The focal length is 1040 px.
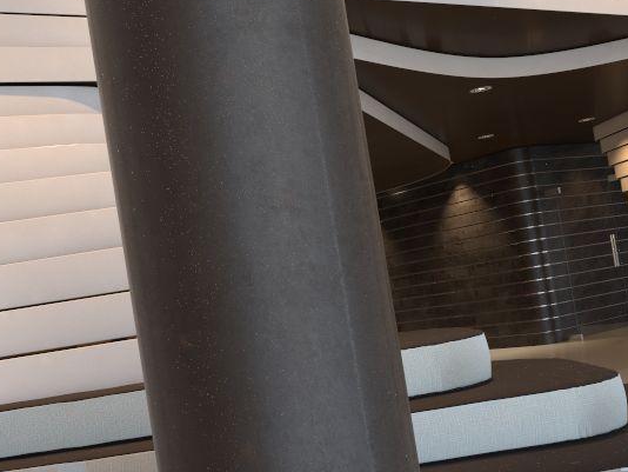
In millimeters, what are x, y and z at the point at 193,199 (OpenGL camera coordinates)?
(-157, 47, -1346)

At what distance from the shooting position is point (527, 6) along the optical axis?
24.3ft

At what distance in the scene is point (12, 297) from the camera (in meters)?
3.96

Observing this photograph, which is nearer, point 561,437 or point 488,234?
point 561,437

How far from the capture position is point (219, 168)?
134cm

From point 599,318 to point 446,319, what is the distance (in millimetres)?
2436

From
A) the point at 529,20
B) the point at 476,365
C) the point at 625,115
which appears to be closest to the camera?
the point at 476,365

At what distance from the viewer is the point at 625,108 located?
1217 cm

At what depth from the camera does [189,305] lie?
1349mm

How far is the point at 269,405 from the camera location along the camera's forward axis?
132 cm

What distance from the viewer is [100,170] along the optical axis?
4735 millimetres

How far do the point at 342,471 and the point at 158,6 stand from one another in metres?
0.65

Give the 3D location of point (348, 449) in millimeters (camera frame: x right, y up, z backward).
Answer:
(45, -277, -1340)

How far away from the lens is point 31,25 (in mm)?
5049

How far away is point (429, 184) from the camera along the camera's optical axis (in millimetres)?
15473

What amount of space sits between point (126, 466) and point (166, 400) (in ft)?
6.46

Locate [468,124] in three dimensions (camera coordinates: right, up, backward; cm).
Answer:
(167, 120, -1132)

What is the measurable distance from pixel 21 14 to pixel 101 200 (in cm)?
125

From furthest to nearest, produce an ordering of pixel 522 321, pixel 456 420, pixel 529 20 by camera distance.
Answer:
1. pixel 522 321
2. pixel 529 20
3. pixel 456 420

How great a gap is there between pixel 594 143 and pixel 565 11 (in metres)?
6.20

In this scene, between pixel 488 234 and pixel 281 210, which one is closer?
pixel 281 210

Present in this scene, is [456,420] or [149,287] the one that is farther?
[456,420]

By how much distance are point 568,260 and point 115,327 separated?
1101cm
